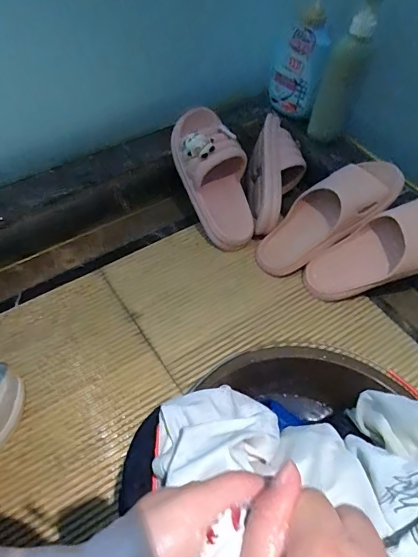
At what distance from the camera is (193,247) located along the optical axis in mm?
737

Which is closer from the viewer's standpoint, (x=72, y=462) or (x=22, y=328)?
(x=72, y=462)

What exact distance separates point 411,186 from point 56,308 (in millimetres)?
610

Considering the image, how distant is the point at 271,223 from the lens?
73.8 centimetres

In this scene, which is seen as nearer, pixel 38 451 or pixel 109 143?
pixel 38 451

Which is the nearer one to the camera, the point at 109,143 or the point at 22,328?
the point at 22,328

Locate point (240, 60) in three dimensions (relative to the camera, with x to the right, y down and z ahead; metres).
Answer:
(0.051, -0.369, 0.729)

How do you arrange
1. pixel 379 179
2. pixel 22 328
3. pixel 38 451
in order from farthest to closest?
pixel 379 179 > pixel 22 328 > pixel 38 451

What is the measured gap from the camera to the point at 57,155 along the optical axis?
0.679 m

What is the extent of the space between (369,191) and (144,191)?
36.9 centimetres

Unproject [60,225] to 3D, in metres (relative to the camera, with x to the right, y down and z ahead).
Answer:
(-0.244, -0.087, 0.676)

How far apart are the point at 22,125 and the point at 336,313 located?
1.817ft

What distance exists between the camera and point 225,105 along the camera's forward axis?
794 millimetres

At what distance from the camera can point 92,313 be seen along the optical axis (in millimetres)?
644

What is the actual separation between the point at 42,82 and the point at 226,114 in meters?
0.383

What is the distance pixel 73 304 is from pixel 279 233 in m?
0.364

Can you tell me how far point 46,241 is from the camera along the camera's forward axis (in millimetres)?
688

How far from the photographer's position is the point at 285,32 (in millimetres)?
730

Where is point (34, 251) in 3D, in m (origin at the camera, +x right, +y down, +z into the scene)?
(-0.295, -0.045, 0.691)

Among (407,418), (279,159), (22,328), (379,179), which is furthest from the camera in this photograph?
(279,159)

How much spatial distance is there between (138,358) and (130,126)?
387mm

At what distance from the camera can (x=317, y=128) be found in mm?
792

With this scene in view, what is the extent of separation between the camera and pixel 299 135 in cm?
80.5
